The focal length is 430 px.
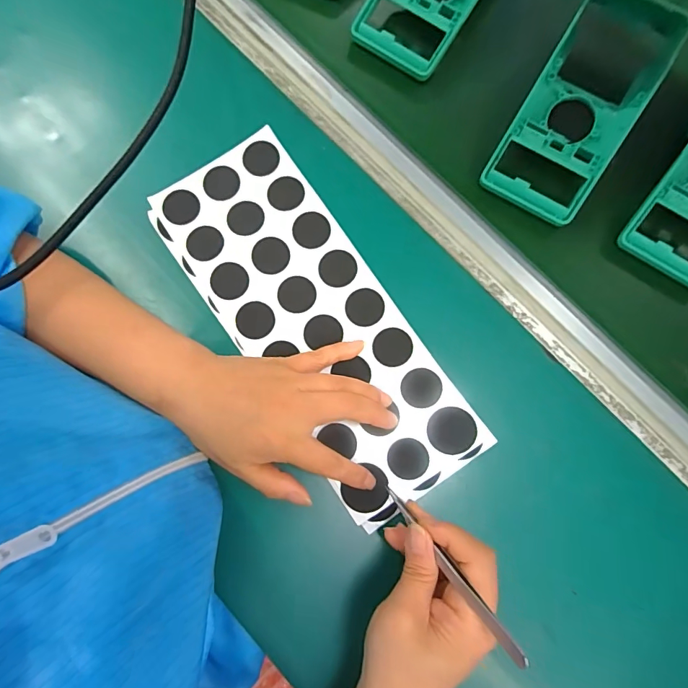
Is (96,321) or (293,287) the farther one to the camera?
(293,287)

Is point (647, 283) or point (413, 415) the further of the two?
point (647, 283)

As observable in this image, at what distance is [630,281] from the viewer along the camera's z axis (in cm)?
37.8

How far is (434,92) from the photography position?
41.0 centimetres

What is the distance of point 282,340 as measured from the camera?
32.5 centimetres

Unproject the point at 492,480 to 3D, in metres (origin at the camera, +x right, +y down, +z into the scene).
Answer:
(0.110, 0.105, 0.322)

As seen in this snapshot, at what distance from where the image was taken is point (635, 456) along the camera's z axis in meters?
0.321

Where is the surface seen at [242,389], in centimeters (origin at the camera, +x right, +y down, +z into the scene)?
(-6.7, 3.1, 27.1)

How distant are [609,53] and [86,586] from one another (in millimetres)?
571

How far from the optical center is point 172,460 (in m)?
0.251

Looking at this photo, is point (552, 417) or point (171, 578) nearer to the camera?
point (171, 578)

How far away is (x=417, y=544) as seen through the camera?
0.808 ft

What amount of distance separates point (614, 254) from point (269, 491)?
0.334 meters

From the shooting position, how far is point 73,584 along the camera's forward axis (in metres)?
0.168

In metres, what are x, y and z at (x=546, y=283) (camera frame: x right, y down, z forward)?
(0.159, -0.045, 0.367)

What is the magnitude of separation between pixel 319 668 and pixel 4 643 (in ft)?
0.623

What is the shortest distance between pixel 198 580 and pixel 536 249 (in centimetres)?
35.2

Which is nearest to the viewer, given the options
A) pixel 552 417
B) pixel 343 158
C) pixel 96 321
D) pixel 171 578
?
pixel 171 578

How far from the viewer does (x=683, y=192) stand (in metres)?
0.377

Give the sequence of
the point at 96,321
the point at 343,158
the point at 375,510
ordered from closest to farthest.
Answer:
the point at 96,321, the point at 375,510, the point at 343,158

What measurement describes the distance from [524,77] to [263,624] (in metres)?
0.473

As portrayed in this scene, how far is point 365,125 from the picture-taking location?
1.287ft

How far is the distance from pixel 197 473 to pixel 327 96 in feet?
1.086
